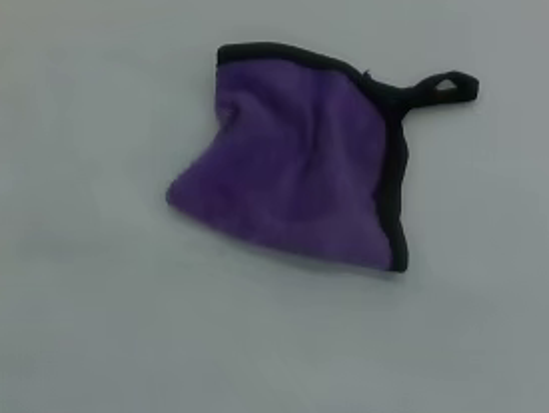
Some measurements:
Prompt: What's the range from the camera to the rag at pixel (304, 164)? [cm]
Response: 57

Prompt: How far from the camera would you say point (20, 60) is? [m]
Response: 0.61

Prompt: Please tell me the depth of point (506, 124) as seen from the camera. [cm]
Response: 61

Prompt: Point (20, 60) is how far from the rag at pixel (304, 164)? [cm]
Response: 16

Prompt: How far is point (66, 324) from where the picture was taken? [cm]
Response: 53

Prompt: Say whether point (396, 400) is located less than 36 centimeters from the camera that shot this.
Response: no

